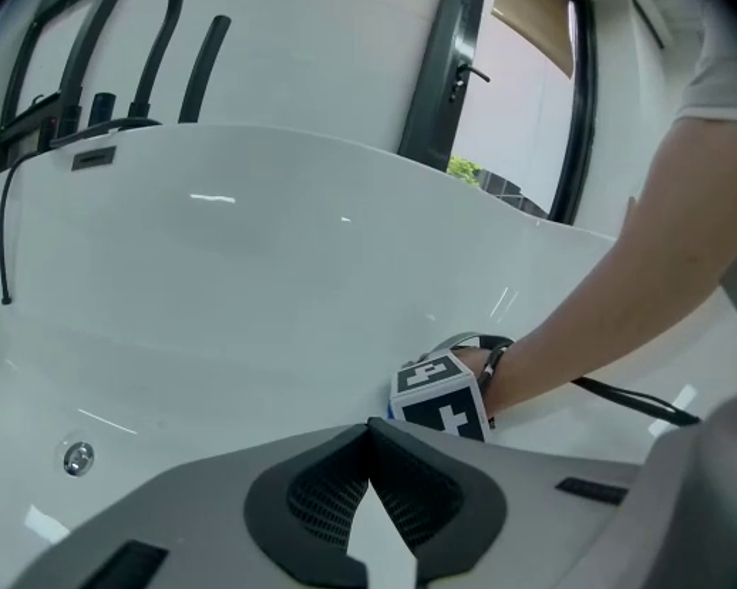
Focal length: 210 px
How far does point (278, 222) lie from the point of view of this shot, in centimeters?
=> ~23.7cm
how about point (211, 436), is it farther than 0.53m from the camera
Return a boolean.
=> False
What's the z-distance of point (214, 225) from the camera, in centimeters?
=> ~21.8cm
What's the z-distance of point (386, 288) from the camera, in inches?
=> ~11.1in
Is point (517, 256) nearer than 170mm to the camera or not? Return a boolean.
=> False
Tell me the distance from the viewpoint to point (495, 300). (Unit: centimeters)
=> ~32.2cm
